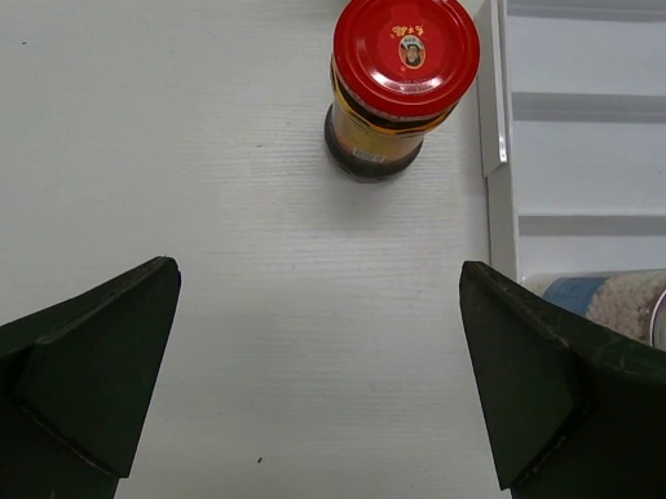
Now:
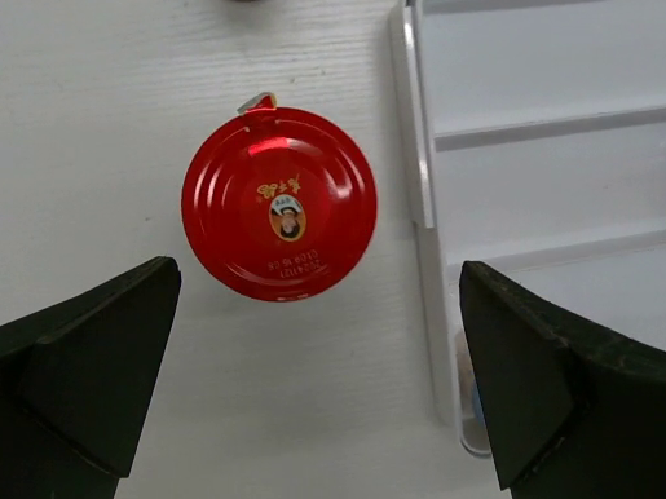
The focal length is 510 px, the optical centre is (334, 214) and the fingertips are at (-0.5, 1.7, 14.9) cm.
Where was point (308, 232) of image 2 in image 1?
[426, 64]
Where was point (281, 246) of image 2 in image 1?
[405, 71]
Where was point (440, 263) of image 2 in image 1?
[512, 207]
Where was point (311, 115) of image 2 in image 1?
out of view
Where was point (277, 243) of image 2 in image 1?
[402, 69]
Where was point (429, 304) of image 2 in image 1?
[497, 250]
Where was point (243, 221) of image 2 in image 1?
[379, 50]
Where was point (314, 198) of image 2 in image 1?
[433, 42]
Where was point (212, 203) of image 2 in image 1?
[356, 41]
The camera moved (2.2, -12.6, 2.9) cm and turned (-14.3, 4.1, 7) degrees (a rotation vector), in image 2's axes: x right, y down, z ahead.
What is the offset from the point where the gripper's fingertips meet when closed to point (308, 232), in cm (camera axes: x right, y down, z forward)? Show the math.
In image 1: (426, 64)
Lens distortion: small
Corrected for the turn = (426, 64) rotated by (14.3, -4.1, -7) degrees = (368, -96)
Disparity in y = -96 - 232 = -328 px
Pixels from centre = -96 - 214 = -310 px
Depth = (focal length × move down - pixels from centre × move ahead) / disparity = (510 × (-12.6) - (-310) × 2.9) / (-328) = (-6426 - (-899)) / (-328) = -5527 / (-328) = 16.9 cm
Right of the camera = (x - centre x) × depth / focal length = (308 - 334) × 16.9 / 510 = -0.9 cm
Down from the camera = (y - centre y) × depth / focal length = (232 - 214) × 16.9 / 510 = 0.6 cm
From the fingertips = (right, down, depth) - fingertips = (-0.9, 0.6, 16.9) - (-0.5, 1.7, 14.9) = (-0.4, -1.1, 2.0) cm
Between the fingers? no
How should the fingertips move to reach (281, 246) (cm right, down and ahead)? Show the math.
In image 1: (405, 71)
Lens distortion: small
Corrected for the turn = (405, 71) rotated by (14.3, -4.1, -7) degrees = (346, -85)
Disparity in y = -85 - 246 = -331 px
Pixels from centre = -85 - 214 = -299 px
Depth = (focal length × move down - pixels from centre × move ahead) / disparity = (510 × (-12.6) - (-299) × 2.9) / (-331) = (-6426 - (-867.1)) / (-331) = -5558.9 / (-331) = 16.8 cm
Right of the camera = (x - centre x) × depth / focal length = (281 - 334) × 16.8 / 510 = -1.7 cm
Down from the camera = (y - centre y) × depth / focal length = (246 - 214) × 16.8 / 510 = 1.1 cm
From the fingertips = (right, down, depth) - fingertips = (-1.7, 1.1, 16.8) - (-0.5, 1.7, 14.9) = (-1.2, -0.6, 1.9) cm
Between the fingers? no
